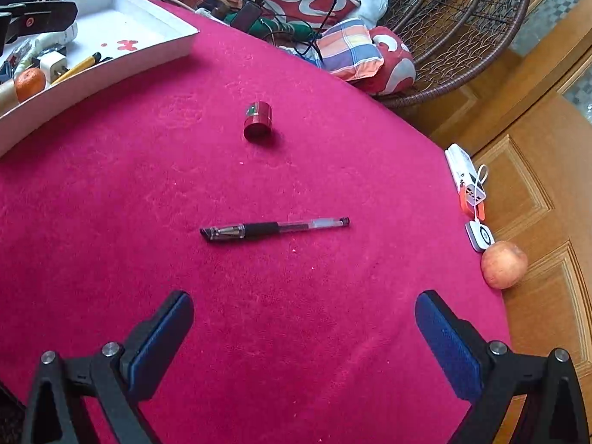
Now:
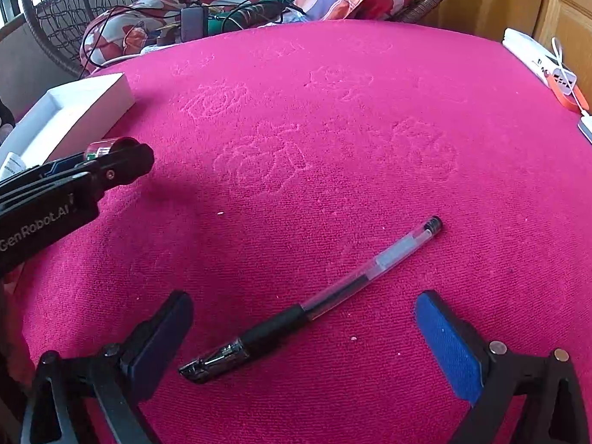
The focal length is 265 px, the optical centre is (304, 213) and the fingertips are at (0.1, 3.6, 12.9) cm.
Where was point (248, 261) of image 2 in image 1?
[251, 193]
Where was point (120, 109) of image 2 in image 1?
[177, 54]
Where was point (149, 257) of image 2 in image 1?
[189, 164]
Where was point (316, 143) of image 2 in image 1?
[300, 155]
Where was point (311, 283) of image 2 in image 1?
[280, 217]
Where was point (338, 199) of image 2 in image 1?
[303, 188]
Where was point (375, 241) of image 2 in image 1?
[315, 214]
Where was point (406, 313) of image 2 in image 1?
[319, 252]
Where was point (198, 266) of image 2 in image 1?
[221, 183]
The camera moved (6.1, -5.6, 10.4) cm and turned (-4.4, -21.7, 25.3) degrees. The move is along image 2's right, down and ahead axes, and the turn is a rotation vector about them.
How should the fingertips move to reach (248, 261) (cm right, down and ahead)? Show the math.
Match in image 1: (251, 193)
Lens distortion: small
With the camera's turn undone = (251, 193) rotated by (4.4, 21.7, -25.3) degrees = (341, 176)
Disparity in x = 341 - 248 = 93 px
Pixels from centre = 341 - 304 = 37 px
Depth = (focal length * move right - pixels from centre * move ahead) / disparity = (265 * 6.1 - 37 * 10.4) / 93 = (1616.5 - 384.8) / 93 = 1231.7 / 93 = 13.2 cm
Right of the camera = (x - centre x) * depth / focal length = (248 - 304) * 13.2 / 265 = -2.8 cm
Down from the camera = (y - centre y) * depth / focal length = (261 - 213) * 13.2 / 265 = 2.4 cm
Offset = (right, down, depth) - fingertips = (-2.8, 2.4, 13.2) - (0.1, 3.6, 12.9) = (-2.9, -1.2, 0.3) cm
Would closing now pinch that exact spot? maybe
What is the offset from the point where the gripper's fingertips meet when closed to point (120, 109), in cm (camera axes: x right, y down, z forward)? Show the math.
Match in image 1: (177, 54)
Lens distortion: noticeable, but triangulation still works here
With the camera's turn undone = (177, 54) rotated by (4.4, 21.7, -25.3) degrees = (228, 93)
Disparity in x = 228 - 120 = 108 px
Pixels from centre = 228 - 304 = -76 px
Depth = (focal length * move right - pixels from centre * move ahead) / disparity = (265 * 6.1 - (-76) * 10.4) / 108 = (1616.5 - (-790.4)) / 108 = 2406.9 / 108 = 22.3 cm
Right of the camera ~ -20.2 cm
Down from the camera ~ -11.4 cm
Offset = (right, down, depth) - fingertips = (-20.2, -11.4, 22.3) - (0.1, 3.6, 12.9) = (-20.3, -15.0, 9.4) cm
Would closing now pinch that exact spot? no
